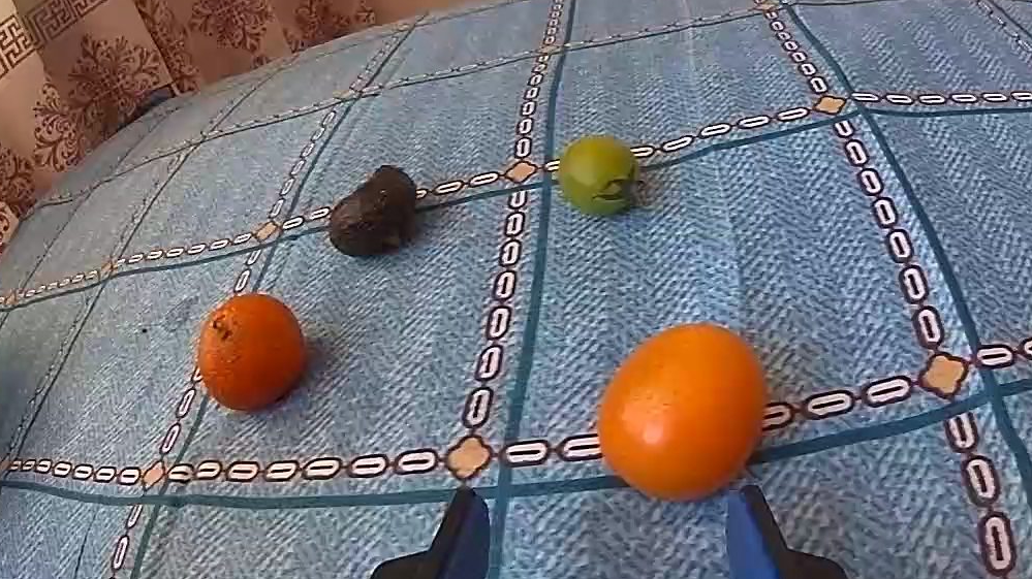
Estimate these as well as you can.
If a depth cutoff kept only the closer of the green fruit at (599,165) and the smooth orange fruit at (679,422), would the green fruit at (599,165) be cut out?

Yes

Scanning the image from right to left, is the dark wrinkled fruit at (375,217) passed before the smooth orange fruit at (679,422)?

No

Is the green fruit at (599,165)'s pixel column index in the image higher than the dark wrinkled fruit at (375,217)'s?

Yes

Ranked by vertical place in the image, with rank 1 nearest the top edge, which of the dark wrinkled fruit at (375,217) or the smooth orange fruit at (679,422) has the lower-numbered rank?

The dark wrinkled fruit

